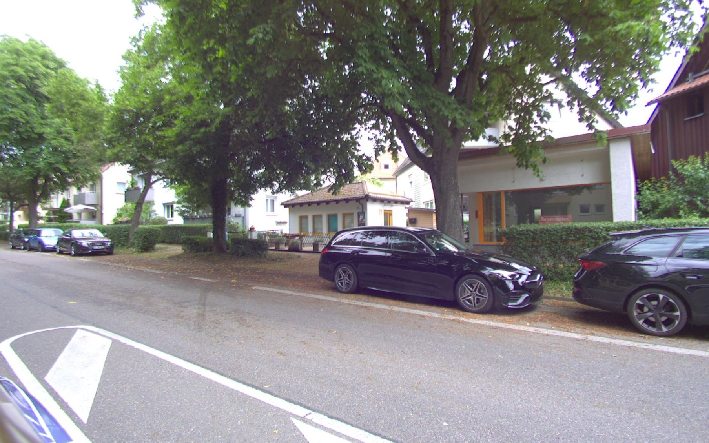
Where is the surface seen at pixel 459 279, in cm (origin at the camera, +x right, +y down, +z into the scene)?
(183, 99, 690)

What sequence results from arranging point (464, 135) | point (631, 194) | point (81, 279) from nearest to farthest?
point (464, 135) → point (81, 279) → point (631, 194)

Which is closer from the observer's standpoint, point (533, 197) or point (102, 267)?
point (102, 267)

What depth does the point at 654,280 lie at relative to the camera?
210 inches

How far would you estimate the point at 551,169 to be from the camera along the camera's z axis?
531 inches

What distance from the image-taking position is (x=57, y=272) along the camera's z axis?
12.7 m

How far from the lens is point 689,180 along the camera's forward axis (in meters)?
12.0

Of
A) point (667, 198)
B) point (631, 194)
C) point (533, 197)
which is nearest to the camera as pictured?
point (631, 194)

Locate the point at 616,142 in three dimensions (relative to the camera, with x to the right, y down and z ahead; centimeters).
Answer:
(789, -232, 1196)

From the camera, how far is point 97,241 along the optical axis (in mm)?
19660

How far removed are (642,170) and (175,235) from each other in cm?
2634

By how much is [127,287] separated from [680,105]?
18045 millimetres

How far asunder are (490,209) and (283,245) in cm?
1082

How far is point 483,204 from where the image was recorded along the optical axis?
1497cm

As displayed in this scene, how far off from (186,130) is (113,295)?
18.2 feet

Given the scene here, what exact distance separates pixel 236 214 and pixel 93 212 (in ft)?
84.5

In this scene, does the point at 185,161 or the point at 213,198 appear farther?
the point at 213,198

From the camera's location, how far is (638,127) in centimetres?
1153

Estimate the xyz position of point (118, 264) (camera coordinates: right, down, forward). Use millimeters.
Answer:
(-9422, 1660, 15416)

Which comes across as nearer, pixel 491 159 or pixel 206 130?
pixel 206 130

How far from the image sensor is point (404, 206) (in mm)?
24139

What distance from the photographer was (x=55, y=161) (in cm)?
3009

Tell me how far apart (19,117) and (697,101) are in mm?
39725
